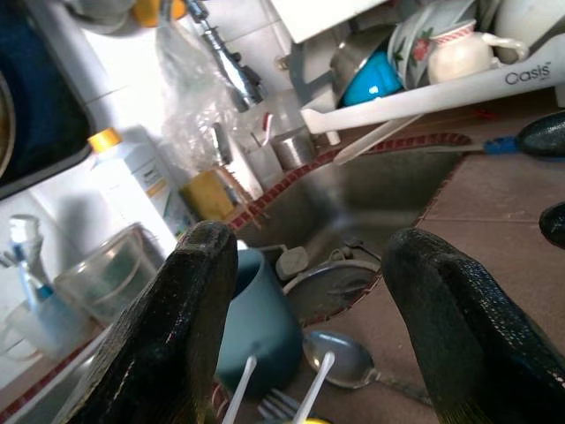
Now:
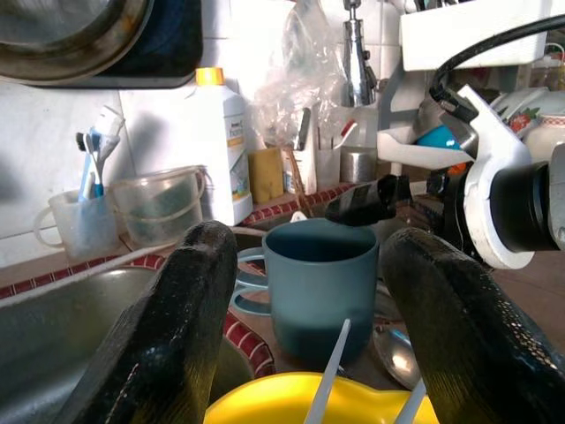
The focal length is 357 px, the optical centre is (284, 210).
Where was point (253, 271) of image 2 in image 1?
hidden
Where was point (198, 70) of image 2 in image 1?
[90, 139]
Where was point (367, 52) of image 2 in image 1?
[236, 54]
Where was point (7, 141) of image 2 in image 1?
out of view
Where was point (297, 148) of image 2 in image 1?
[223, 164]
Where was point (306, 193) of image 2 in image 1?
[254, 198]
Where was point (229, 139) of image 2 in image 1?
[148, 189]
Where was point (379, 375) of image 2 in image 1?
hidden
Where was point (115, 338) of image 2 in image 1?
on the gripper
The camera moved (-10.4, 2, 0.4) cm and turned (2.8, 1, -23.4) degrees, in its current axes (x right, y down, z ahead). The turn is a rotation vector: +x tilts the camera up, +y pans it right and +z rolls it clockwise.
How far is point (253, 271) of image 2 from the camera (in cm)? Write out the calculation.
In image 1: hidden, so can't triangulate
Estimated depth ≈ 41.1 cm
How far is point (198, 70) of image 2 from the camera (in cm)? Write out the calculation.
In image 1: (90, 139)
Lens distortion: small
Corrected for the turn = (90, 139) rotated by (-2.8, -1, 23.4) degrees = (125, 84)
Disparity in x = 125 − 198 = -73 px
Pixels from centre = 125 − 284 = -159 px
Depth = (focal length × move right − pixels from centre × move ahead) ÷ disparity = (357 × (-10.4) − (-159) × 0.4) ÷ (-73) = (-3712.8 − (-63.6)) ÷ (-73) = -3649.2 ÷ (-73) = 50.0 cm
